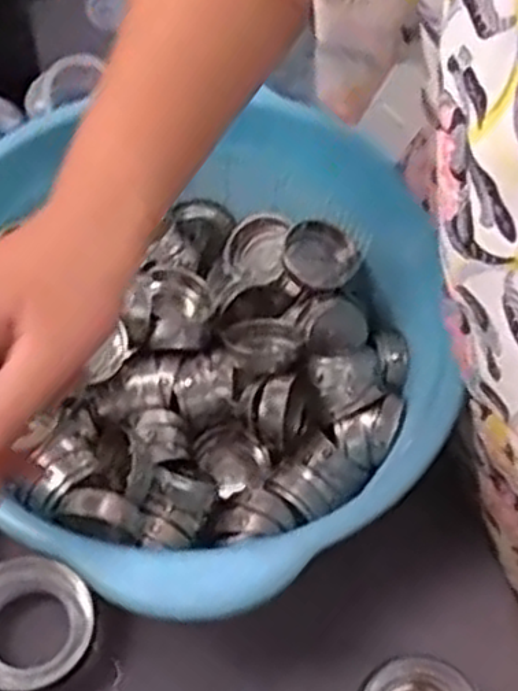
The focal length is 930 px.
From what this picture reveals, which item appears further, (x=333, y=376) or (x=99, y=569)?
(x=333, y=376)

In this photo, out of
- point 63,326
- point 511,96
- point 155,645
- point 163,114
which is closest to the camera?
point 511,96

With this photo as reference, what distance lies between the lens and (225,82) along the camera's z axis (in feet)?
1.26

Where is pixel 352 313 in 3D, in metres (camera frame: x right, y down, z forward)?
(0.054, -0.017, 0.540)

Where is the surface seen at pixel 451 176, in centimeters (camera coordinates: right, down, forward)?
(6.3, -5.4, 31.5)

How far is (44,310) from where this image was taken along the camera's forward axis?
1.089 ft

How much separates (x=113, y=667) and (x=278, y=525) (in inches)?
4.60

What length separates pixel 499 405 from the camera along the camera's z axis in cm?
35.7

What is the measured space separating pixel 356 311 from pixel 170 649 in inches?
8.52

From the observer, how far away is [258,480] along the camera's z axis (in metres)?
0.53

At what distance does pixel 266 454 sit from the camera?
52.2 cm

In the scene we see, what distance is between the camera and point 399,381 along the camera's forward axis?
1.730 ft

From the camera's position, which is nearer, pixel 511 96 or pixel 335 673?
pixel 511 96

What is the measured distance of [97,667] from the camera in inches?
18.77

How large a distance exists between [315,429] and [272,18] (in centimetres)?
21.5

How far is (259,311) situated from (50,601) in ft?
0.66

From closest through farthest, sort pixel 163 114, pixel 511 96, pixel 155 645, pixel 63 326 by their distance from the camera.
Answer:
1. pixel 511 96
2. pixel 63 326
3. pixel 163 114
4. pixel 155 645

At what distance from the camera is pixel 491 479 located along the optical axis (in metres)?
0.45

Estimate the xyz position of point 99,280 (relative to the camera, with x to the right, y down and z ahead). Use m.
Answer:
(-0.058, -0.023, 0.344)

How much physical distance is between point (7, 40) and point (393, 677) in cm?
46.1

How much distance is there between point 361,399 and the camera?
0.50 metres

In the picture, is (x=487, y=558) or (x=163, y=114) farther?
(x=487, y=558)

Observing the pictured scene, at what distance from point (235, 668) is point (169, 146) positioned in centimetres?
26.8
